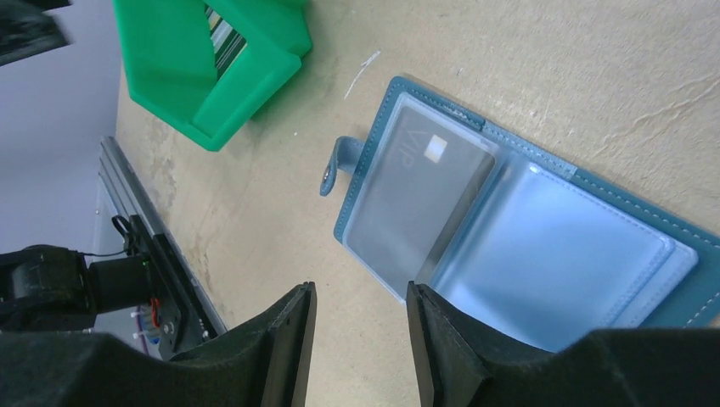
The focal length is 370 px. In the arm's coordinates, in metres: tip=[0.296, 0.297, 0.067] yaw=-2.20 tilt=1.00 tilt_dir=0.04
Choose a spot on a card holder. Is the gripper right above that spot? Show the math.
Card holder: at (475, 218)
Spot straight below the gripper: (422, 257)
Error right in the image ~ 0.027 m
Error up in the image ~ 0.021 m
Image right, in the arm's axes = (cos(yaw), sin(yaw)) = (cos(-2.20), sin(-2.20)) = (-0.589, -0.808)
Image up, in the arm's axes = (-sin(yaw), cos(yaw)) = (0.808, -0.589)
Move = error right * image right + error up * image up = 0.027 * (-0.589, -0.808) + 0.021 * (0.808, -0.589) = (0.001, -0.034) m
Goal = tip + move = (0.296, 0.297) + (0.001, -0.034) = (0.297, 0.263) m
Length of the move = sqrt(0.001**2 + (-0.034)**2) = 0.034 m
Lined up (within 0.02 m)? 0.034 >= 0.02, so no
